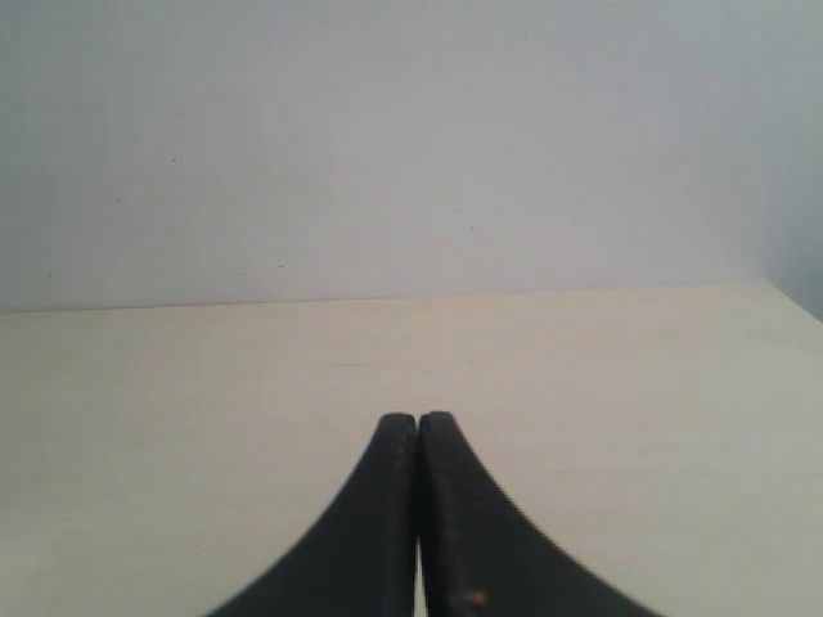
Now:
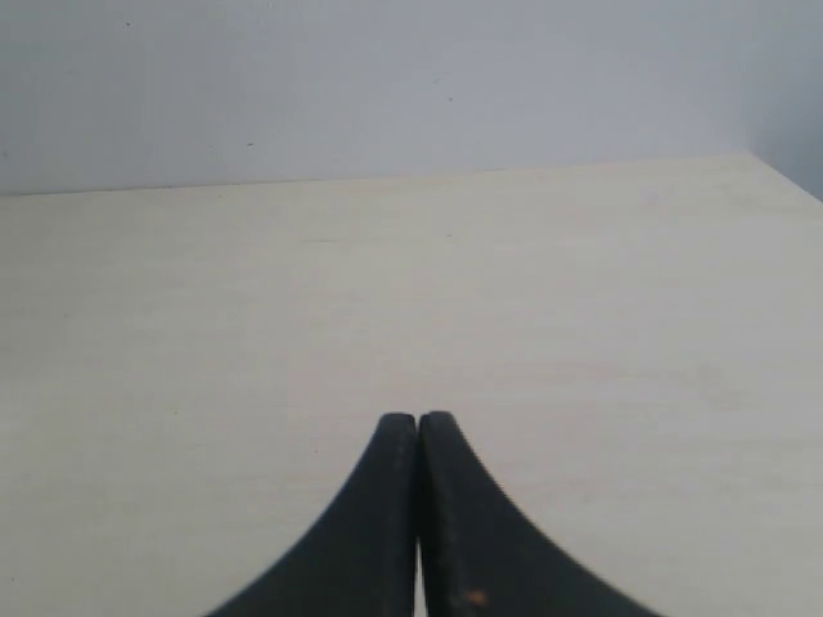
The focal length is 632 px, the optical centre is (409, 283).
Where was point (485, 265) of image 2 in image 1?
[509, 393]
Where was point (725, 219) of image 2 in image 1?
[748, 349]
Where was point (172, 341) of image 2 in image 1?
[201, 469]
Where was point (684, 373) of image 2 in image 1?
[714, 521]
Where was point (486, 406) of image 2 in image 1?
hidden
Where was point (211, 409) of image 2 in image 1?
[236, 547]
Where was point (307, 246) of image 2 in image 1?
[335, 367]
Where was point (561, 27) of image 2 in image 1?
[579, 162]
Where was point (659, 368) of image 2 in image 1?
[687, 515]
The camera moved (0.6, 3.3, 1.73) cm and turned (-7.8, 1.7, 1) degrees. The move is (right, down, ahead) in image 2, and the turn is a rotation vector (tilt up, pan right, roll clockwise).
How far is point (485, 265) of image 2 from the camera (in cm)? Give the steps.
In image 1: (509, 393)
Lens distortion: small
With the camera's turn undone = (509, 393) rotated by (7.8, -1.7, -1) degrees = (490, 304)
Shift in y = 304 - 265 = 39 px
Pixels from centre = 304 - 283 = 21 px
Depth = (focal length * move down - pixels from centre * move ahead) / shift = (632 * 3.3 - 21 * 1.73) / 39 = (2085.6 - 36.33) / 39 = 2049.27 / 39 = 52.5 cm
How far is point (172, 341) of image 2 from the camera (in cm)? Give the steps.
In image 1: (201, 469)
Lens distortion: small
With the camera's turn undone = (201, 469) rotated by (7.8, -1.7, -1) degrees = (189, 384)
Shift in y = 384 - 341 = 43 px
Pixels from centre = 384 - 283 = 101 px
Depth = (focal length * move down - pixels from centre * move ahead) / shift = (632 * 3.3 - 101 * 1.73) / 43 = (2085.6 - 174.73) / 43 = 1910.87 / 43 = 44.4 cm
